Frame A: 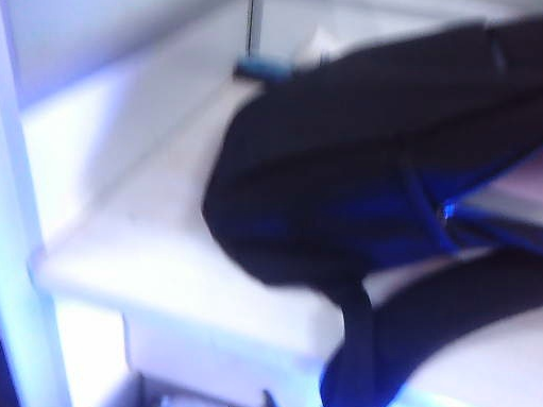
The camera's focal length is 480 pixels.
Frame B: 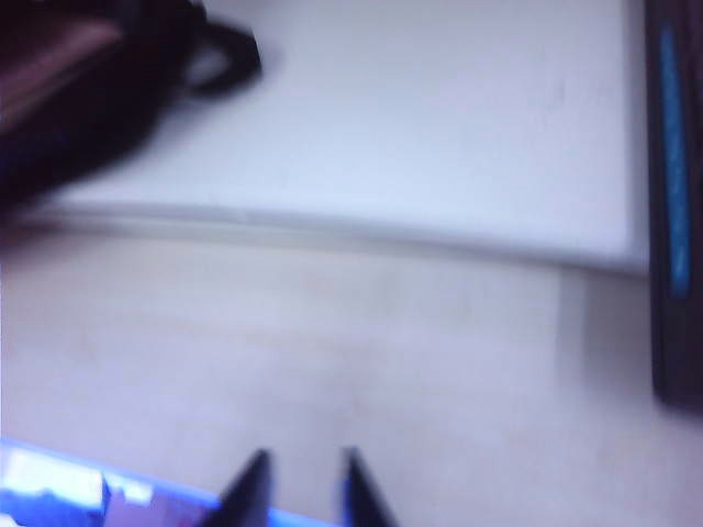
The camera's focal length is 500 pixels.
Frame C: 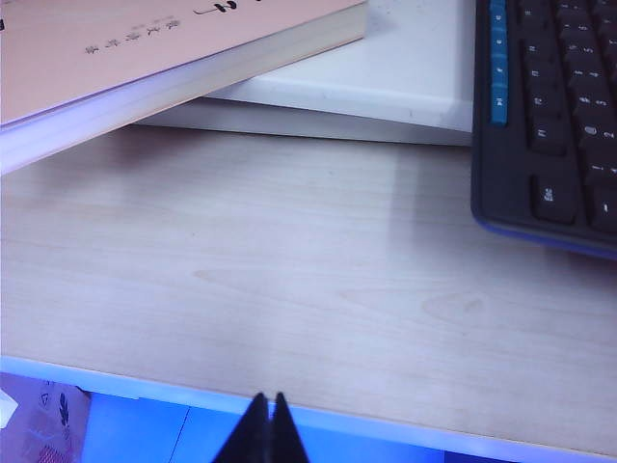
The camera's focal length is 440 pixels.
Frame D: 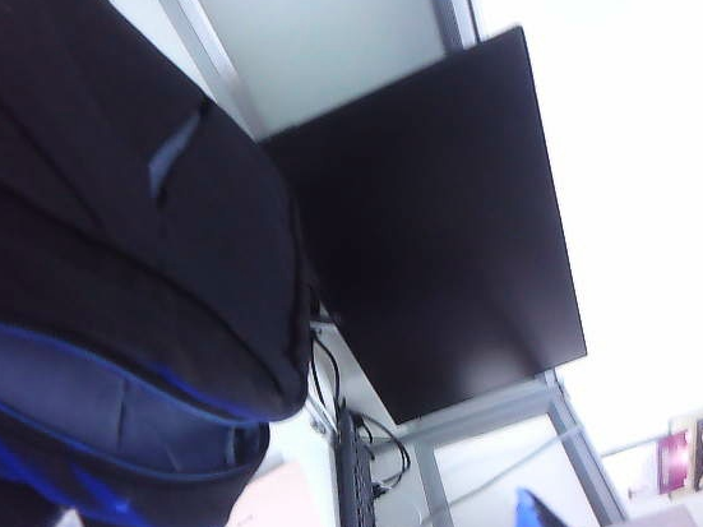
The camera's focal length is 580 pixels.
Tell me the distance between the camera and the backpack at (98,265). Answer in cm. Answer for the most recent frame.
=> Approximately 23.9cm.
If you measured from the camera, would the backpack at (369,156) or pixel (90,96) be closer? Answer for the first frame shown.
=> The backpack at (369,156), it seems.
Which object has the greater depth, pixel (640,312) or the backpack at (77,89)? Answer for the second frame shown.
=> the backpack at (77,89)
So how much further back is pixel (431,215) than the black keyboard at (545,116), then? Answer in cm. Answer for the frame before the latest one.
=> I'd say 6.8cm.
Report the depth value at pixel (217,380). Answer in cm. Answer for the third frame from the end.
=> It's roughly 29.2cm from the lens.
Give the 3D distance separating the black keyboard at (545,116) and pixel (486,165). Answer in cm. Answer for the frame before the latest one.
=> The distance is about 3.6cm.
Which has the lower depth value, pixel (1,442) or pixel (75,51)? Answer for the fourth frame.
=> Pixel (1,442) is closest.
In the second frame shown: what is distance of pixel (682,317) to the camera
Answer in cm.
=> Depth: 18.4cm.
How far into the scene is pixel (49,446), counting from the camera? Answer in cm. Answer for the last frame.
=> I'd estimate 25.7cm.
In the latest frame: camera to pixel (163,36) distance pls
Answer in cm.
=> I'd estimate 62.2cm.
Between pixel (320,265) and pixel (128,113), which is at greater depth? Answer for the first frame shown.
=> Pixel (128,113) is deeper.
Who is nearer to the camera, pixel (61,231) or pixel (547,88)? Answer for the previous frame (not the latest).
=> The closer one is pixel (547,88).
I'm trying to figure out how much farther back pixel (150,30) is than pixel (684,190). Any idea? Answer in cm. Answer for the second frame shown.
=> Pixel (150,30) sits 17.0cm further back.
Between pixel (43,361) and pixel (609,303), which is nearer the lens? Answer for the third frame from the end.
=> Pixel (609,303) is closer to the camera.
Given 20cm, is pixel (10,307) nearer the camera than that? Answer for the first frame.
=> no
